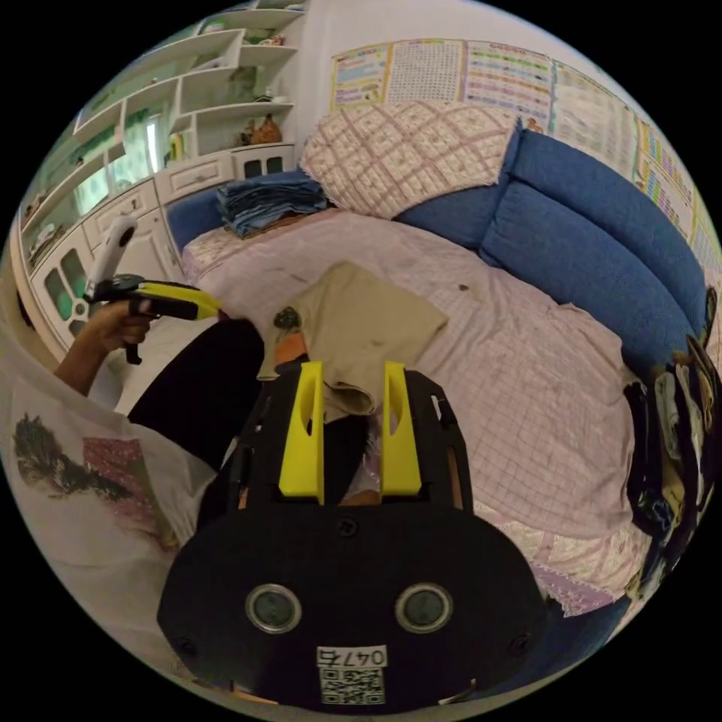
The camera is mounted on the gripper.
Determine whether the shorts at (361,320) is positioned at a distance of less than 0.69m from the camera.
Yes

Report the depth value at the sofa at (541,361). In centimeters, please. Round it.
~41cm

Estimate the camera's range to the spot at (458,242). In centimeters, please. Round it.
~75cm

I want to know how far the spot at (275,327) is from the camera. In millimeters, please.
~408mm

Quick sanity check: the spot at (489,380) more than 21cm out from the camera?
Yes

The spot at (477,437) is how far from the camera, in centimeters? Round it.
~31cm

